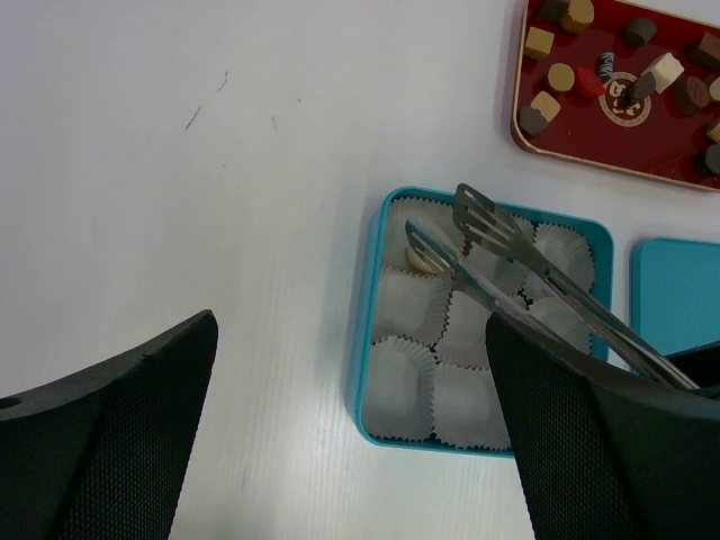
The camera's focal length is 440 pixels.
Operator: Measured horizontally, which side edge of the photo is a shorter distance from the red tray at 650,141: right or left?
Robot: right
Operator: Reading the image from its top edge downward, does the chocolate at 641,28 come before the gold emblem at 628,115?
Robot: yes
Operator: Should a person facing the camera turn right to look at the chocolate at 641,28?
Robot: no
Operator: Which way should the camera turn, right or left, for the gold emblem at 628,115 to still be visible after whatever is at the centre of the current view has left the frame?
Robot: right
